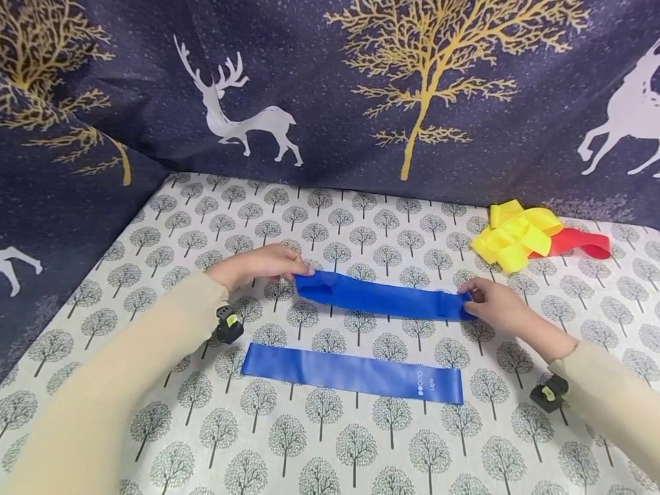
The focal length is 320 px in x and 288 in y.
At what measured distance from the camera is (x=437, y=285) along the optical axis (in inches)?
20.66

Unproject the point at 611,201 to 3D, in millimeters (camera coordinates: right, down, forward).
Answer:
(506, -91, 564)

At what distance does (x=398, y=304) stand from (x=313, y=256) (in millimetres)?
173

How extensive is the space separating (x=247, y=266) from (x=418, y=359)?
27.9 centimetres

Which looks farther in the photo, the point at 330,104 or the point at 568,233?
the point at 568,233

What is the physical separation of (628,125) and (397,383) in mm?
534

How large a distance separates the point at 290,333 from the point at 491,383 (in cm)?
29.1

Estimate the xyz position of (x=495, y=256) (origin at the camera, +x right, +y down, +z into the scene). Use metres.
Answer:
(0.276, 0.017, 0.529)

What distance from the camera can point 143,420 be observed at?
0.41 m

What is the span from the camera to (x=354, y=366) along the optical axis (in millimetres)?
449

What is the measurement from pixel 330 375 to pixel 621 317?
0.45 meters

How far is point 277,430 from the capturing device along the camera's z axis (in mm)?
399

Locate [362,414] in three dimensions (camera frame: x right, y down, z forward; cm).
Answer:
(4.2, 23.9, 41.4)

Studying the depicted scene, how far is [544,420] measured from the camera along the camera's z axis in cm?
40.3

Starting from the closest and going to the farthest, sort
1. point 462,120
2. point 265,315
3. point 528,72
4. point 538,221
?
point 528,72 < point 462,120 < point 265,315 < point 538,221

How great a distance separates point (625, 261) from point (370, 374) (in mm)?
495

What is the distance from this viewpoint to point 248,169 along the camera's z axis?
0.65 metres

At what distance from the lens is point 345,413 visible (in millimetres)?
416

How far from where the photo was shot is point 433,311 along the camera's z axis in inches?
19.46

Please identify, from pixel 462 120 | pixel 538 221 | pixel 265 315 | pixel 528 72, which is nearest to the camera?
pixel 528 72

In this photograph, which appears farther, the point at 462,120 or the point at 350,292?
the point at 350,292

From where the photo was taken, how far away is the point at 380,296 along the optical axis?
51.5 centimetres

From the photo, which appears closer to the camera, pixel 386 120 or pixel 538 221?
pixel 386 120
